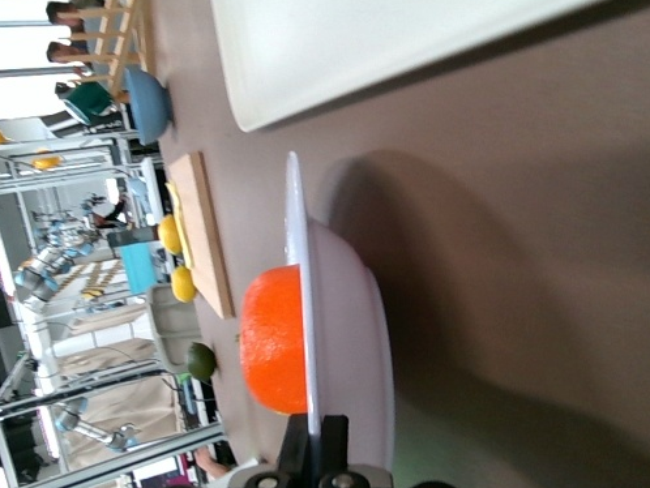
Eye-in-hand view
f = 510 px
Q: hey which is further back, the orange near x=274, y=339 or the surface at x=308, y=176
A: the surface at x=308, y=176
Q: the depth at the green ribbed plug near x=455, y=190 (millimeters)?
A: no green ribbed plug in view
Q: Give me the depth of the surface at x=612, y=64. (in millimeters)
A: approximately 115 mm
